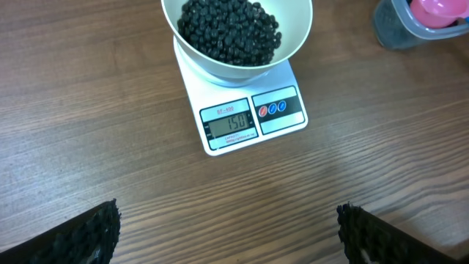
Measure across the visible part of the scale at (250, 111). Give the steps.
Actual size ~ 15.0 cm
Opposite edges: (189, 98), (290, 67)
Size in pixels = sqrt((290 - 189)**2 + (98 - 67)**2) = 106 px
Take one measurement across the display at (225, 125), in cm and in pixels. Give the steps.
Actual size ~ 5.0 cm
Opposite edges: (210, 130), (246, 120)
Size in pixels = sqrt((246 - 210)**2 + (130 - 120)**2) = 37 px
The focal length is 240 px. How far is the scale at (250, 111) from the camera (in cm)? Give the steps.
Depth = focal length * actual size / size in pixels = 240 * 15.0 / 106 = 34.0 cm
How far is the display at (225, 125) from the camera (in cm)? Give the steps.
Depth = focal length * actual size / size in pixels = 240 * 5.0 / 37 = 32.4 cm
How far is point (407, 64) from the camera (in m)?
0.41
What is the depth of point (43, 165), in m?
0.28
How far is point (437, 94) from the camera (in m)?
0.41
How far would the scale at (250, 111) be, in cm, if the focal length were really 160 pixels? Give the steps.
Depth = focal length * actual size / size in pixels = 160 * 15.0 / 106 = 22.6 cm
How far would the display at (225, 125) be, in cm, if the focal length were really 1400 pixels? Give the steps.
Depth = focal length * actual size / size in pixels = 1400 * 5.0 / 37 = 189.2 cm
